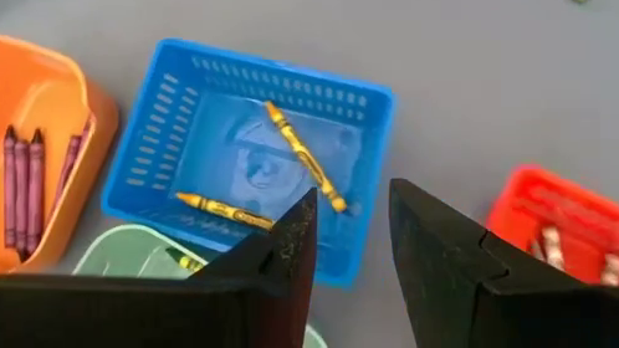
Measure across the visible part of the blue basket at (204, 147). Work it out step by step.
Actual span ~ 15.1 cm
Edges: (131, 117), (376, 191)
Span in pixels = sqrt((376 - 131)**2 + (191 - 117)**2) = 256 px
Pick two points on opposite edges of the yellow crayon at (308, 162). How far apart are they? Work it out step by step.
Actual span ~ 9.2 cm
Edges: (266, 102), (343, 210)
Span in pixels = sqrt((343 - 266)**2 + (210 - 102)**2) = 133 px
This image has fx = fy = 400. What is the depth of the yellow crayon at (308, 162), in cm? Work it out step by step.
Distance from the camera = focal length * actual span / span in pixels = 400 * 9.2 / 133 = 27.7 cm
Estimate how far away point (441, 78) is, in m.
0.287
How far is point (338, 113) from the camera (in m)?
0.274
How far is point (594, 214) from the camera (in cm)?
21.9
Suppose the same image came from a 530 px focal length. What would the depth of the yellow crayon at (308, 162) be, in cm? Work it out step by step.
Distance from the camera = focal length * actual span / span in pixels = 530 * 9.2 / 133 = 36.7 cm
